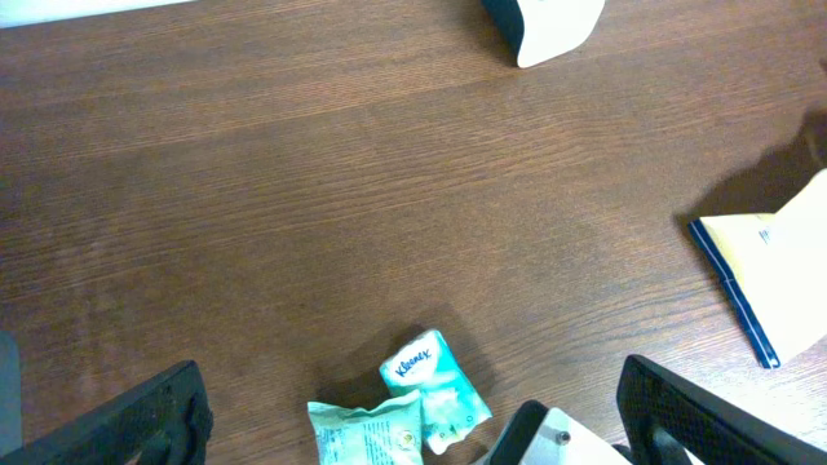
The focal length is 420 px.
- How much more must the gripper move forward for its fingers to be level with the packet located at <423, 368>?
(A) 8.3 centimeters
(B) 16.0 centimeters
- (B)
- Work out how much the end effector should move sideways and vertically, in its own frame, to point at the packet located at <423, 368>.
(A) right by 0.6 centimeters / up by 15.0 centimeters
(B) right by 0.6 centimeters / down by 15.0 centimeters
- (B)
